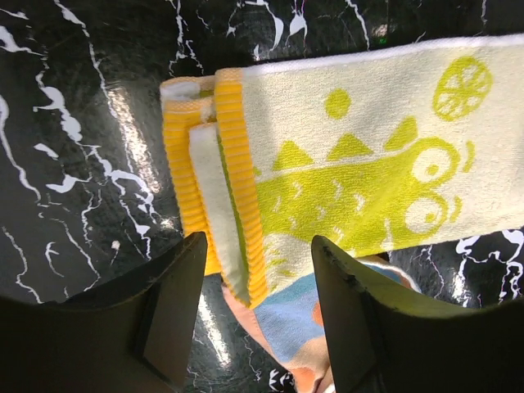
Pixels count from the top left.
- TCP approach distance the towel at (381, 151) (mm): 56
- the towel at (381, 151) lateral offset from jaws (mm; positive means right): 68
